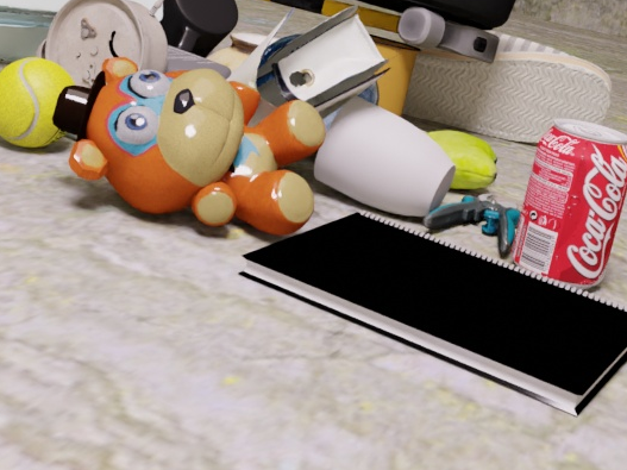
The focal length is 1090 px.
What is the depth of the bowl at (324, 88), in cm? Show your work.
Endpoints: (359, 19), (263, 132)
Real size ≈ 13.2 cm
Apparent size = √((359 - 263)² + (132 - 19)²) = 148 px
Depth = focal length · real size / apparent size = 1090 · 13.2 / 148 = 97.2 cm
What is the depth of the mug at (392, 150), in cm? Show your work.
Endpoints: (326, 129), (450, 188)
Real size ≈ 10.5 cm
Apparent size = √((450 - 326)² + (188 - 129)²) = 137 px
Depth = focal length · real size / apparent size = 1090 · 10.5 / 137 = 83.5 cm
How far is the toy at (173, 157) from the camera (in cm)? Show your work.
Endpoints: (54, 117), (314, 154)
Real size ≈ 17.1 cm
Apparent size = √((314 - 54)² + (154 - 117)²) = 263 px
Depth = focal length · real size / apparent size = 1090 · 17.1 / 263 = 70.9 cm
